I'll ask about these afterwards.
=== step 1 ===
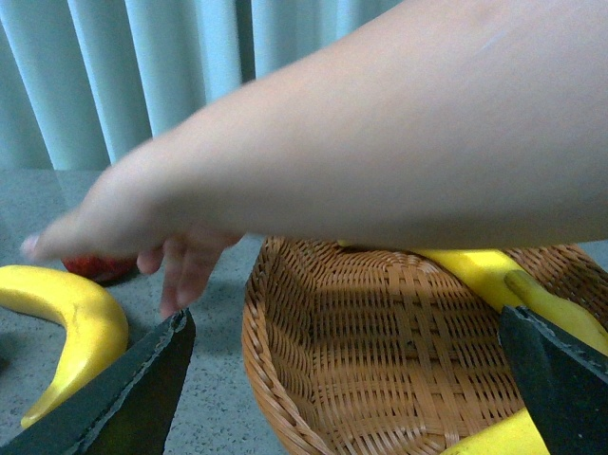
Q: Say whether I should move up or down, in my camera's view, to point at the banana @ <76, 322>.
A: Down
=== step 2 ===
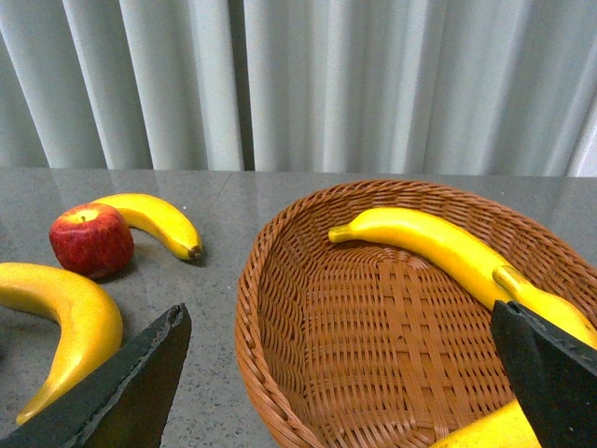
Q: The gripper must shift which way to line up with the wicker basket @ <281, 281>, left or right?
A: Left
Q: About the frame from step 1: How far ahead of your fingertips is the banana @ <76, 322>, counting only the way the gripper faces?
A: Approximately 126mm
